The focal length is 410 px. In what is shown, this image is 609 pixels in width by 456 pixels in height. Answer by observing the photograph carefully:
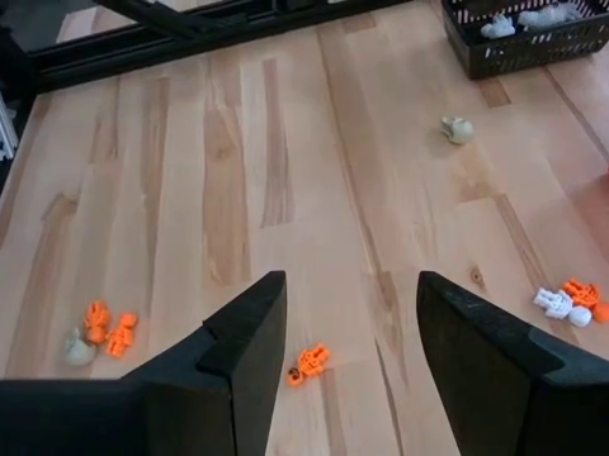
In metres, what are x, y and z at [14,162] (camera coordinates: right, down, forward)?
(-0.335, -0.076, 0.486)

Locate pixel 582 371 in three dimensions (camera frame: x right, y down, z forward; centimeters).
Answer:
(4.1, 2.1, 5.9)

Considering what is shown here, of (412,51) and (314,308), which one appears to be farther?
(412,51)

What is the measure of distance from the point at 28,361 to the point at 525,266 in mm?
399

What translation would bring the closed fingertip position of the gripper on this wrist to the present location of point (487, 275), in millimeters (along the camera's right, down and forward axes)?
(121, 18, 192)

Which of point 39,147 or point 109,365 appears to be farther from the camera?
point 39,147

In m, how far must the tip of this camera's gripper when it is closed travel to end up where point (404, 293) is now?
0.210

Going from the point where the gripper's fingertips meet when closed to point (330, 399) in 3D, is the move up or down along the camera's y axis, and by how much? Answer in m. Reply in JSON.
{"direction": "down", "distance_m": 0.099}

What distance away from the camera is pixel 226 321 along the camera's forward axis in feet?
0.252

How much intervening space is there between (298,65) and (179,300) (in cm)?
29.7

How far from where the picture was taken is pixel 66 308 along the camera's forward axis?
1.192ft

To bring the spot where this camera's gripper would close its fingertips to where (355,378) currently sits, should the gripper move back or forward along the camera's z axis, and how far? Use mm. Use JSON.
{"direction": "forward", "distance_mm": 175}

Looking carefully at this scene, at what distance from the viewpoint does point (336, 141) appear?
1.318 feet

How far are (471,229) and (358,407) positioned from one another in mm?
160

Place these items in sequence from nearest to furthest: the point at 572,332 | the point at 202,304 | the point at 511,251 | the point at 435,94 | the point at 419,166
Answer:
1. the point at 572,332
2. the point at 511,251
3. the point at 202,304
4. the point at 419,166
5. the point at 435,94

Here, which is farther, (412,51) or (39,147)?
(39,147)

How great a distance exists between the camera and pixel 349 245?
0.339m

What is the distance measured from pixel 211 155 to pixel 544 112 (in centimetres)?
32.4

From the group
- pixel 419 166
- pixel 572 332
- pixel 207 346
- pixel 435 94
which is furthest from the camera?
pixel 435 94

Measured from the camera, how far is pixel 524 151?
0.351m

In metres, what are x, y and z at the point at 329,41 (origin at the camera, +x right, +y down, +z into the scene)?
(0.030, -0.223, 0.488)

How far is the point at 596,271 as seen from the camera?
285 mm

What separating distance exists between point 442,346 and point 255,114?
0.395 meters

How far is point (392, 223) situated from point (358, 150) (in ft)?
0.291

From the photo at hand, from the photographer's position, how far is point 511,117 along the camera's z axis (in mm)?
373

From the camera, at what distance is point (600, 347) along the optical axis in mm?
260

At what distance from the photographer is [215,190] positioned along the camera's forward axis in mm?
400
